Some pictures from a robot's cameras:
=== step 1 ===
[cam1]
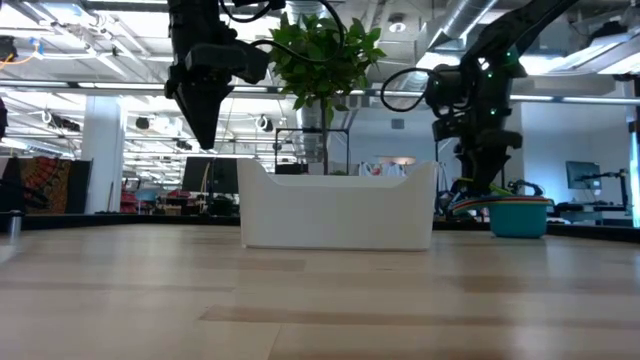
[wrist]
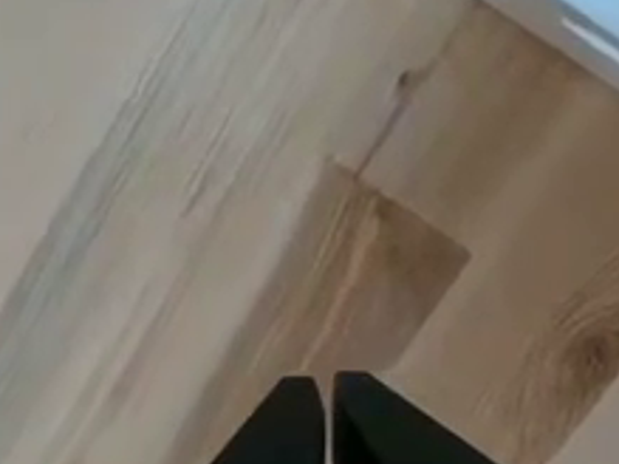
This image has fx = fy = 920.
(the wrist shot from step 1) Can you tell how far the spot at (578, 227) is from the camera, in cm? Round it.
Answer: roughly 21 centimetres
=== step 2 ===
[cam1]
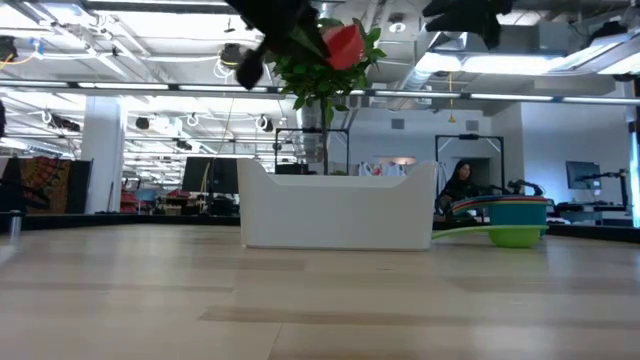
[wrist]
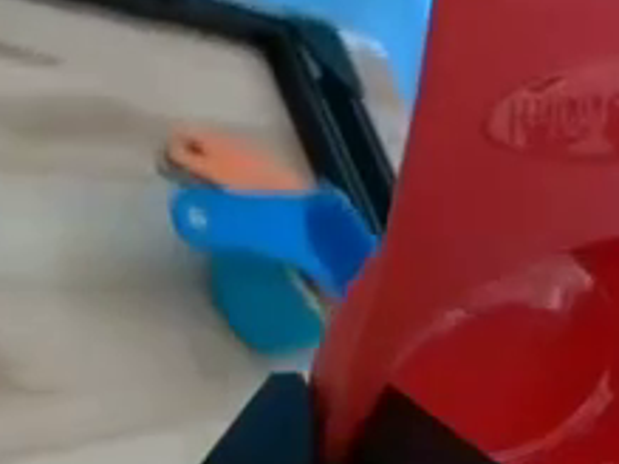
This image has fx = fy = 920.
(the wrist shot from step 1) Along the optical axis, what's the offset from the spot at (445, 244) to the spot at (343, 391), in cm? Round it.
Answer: roughly -12 centimetres
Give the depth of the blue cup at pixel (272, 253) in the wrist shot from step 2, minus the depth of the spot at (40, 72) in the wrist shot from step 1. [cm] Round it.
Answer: 23 centimetres
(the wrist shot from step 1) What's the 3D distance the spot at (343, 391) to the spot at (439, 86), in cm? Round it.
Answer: roughly 12 centimetres
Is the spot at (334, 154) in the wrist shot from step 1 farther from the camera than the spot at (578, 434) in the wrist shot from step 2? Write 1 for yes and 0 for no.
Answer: 1
